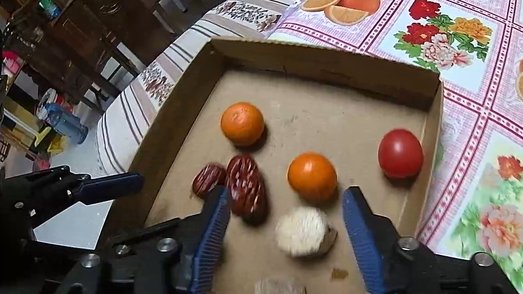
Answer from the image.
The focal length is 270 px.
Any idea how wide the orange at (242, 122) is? Approx. 0.033 meters
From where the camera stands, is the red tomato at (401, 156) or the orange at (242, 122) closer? The red tomato
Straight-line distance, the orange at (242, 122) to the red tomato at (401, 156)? Approx. 0.114 meters
